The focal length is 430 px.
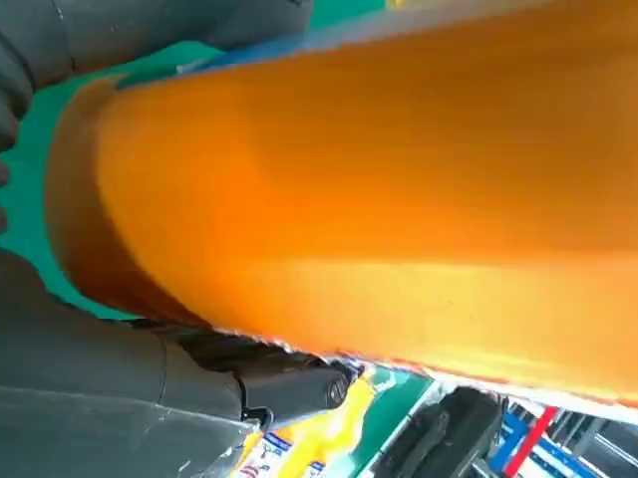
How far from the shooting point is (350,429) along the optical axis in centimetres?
43.9

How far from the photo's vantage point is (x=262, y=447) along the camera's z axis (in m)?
0.338

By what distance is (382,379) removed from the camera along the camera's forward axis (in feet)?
1.504

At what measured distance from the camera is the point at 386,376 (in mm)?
455

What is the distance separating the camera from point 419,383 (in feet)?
2.547
